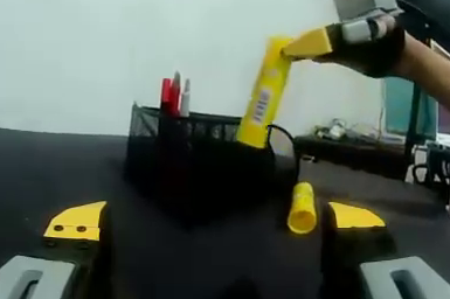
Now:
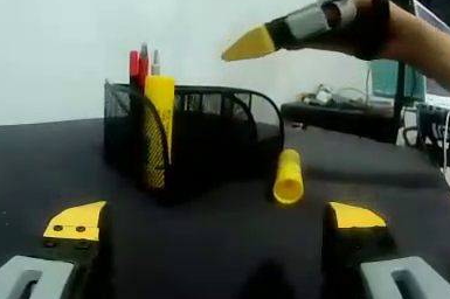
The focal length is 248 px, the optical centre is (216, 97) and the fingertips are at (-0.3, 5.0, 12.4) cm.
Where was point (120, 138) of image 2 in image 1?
[145, 158]
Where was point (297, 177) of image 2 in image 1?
[310, 208]
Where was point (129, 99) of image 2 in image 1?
[157, 123]
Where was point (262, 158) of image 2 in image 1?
[278, 189]
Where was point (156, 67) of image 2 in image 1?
[186, 95]
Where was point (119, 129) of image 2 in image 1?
[144, 148]
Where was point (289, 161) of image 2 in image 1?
[303, 194]
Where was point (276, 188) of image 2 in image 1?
[290, 219]
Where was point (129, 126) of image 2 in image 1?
[154, 147]
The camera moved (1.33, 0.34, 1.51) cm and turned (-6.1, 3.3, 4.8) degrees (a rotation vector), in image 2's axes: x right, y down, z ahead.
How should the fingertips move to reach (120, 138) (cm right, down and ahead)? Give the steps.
Match in image 1: (145, 158)
Lens distortion: too large to triangulate
Depth by eye ~ 26.6 cm
Right of the camera ~ -10.9 cm
Down from the camera ~ 4.7 cm
From the fingertips = (right, down, depth) - fingertips = (-10.9, 4.7, 26.6) - (-0.3, 5.0, 12.4) = (-10.6, -0.3, 14.2) cm
Between the fingers? no
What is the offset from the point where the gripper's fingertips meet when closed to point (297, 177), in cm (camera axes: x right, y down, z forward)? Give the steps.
Match in image 1: (310, 208)
Lens distortion: too large to triangulate
Depth by eye ~ 22.7 cm
Right of the camera ~ 7.9 cm
Down from the camera ~ 7.9 cm
From the fingertips = (right, down, depth) - fingertips = (7.9, 7.9, 22.7) - (-0.3, 5.0, 12.4) = (8.2, 2.9, 10.3) cm
Between the fingers? no
